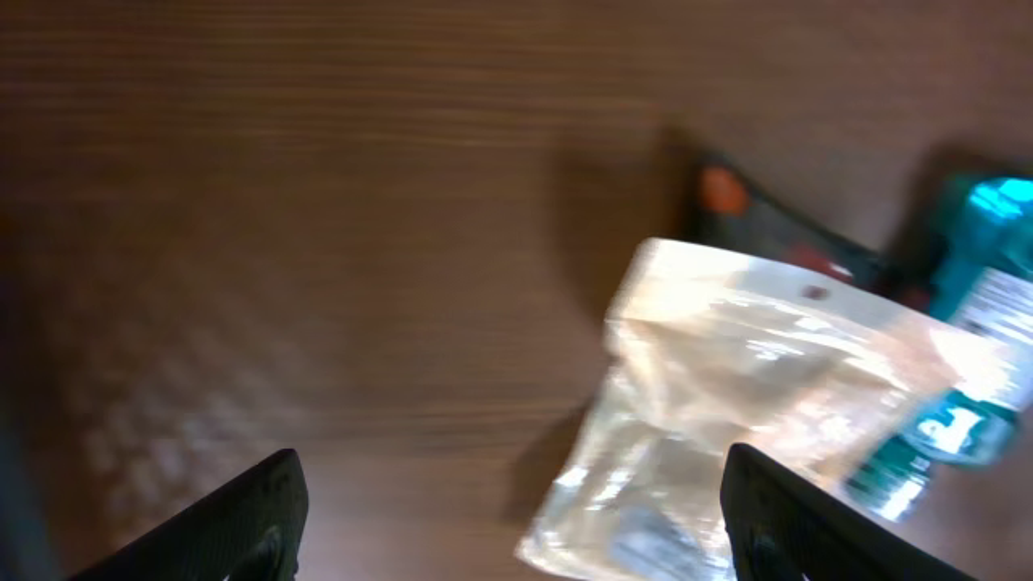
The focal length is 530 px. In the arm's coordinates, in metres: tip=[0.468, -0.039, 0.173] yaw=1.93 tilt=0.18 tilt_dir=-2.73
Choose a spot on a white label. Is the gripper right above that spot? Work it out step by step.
White label: pixel (995, 313)
Going straight down, the gripper lands at: (520, 261)
Gap right in the image ≈ 0.217 m
Gap up in the image ≈ -0.014 m
Image right, in the arm's axes = (cos(yaw), sin(yaw)) = (cos(1.93), sin(1.93)) = (-0.352, 0.936)
Image up, in the arm's axes = (-sin(yaw), cos(yaw)) = (-0.936, -0.352)
Move = gap right × image right + gap up × image up = 0.217 × (-0.352, 0.936) + (-0.014) × (-0.936, -0.352) = (-0.063, 0.208) m
New position = tip + move = (0.468, -0.039) + (-0.063, 0.208) = (0.405, 0.169) m
Length of the move = √((-0.063)² + 0.208²) = 0.217 m
Lined up (within 0.02 m)? 0.217 ≥ 0.02, so no
